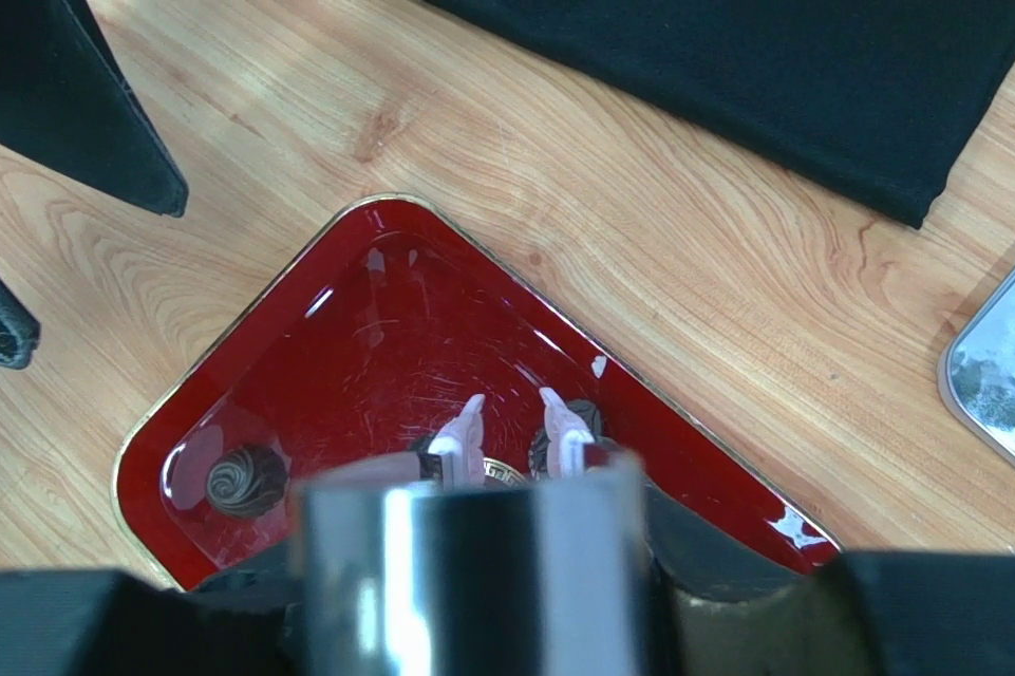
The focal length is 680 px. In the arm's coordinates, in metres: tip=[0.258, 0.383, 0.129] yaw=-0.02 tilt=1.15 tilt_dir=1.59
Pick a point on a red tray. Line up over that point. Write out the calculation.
Red tray: at (395, 325)
Spot straight below the gripper: (539, 500)
Gap right in the image ≈ -0.056 m
Gap up in the image ≈ 0.070 m
Image right, in the arm's axes = (cos(yaw), sin(yaw)) = (cos(-0.02), sin(-0.02)) = (1.000, -0.020)
Image up, in the arm's axes = (-sin(yaw), cos(yaw)) = (0.020, 1.000)
Move = gap right × image right + gap up × image up = -0.056 × (1.000, -0.020) + 0.070 × (0.020, 1.000) = (-0.055, 0.071) m
Goal = tip + move = (0.258, 0.383) + (-0.055, 0.071) = (0.203, 0.454) m
Length of the move = √((-0.055)² + 0.071²) = 0.090 m
Already lined up (within 0.02 m)? 0.090 ≥ 0.02, so no
